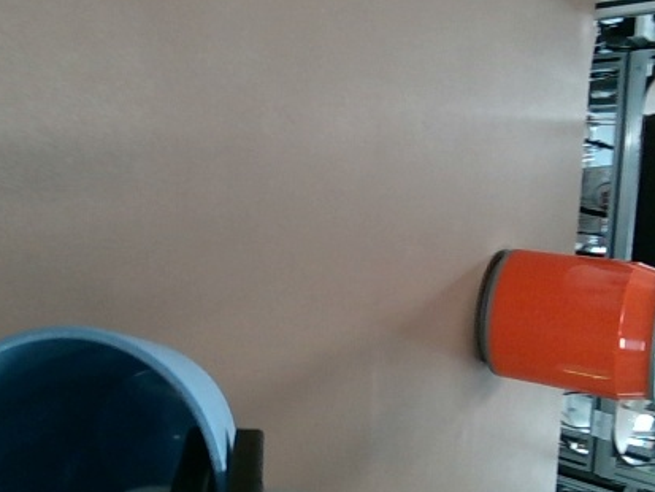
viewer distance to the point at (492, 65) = 77.4 centimetres
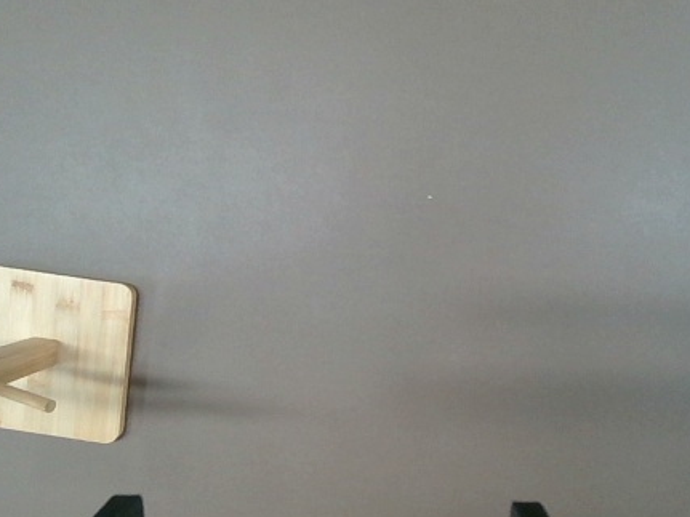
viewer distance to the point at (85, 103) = 61.2 centimetres
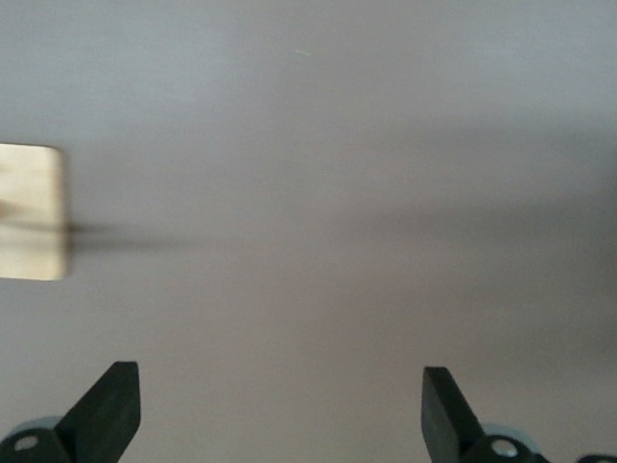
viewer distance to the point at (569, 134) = 54.6 centimetres
